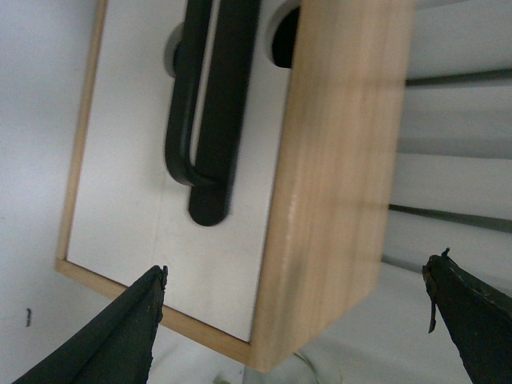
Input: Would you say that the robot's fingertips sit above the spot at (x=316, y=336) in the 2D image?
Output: yes
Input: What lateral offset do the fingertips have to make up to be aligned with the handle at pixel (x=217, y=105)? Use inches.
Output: 1.1 in left
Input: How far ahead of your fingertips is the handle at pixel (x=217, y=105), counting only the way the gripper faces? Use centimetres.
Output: approx. 9.0 cm
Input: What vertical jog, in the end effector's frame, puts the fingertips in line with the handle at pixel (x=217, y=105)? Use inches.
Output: 1.1 in up
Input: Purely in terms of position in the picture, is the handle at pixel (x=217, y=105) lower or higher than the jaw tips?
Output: higher
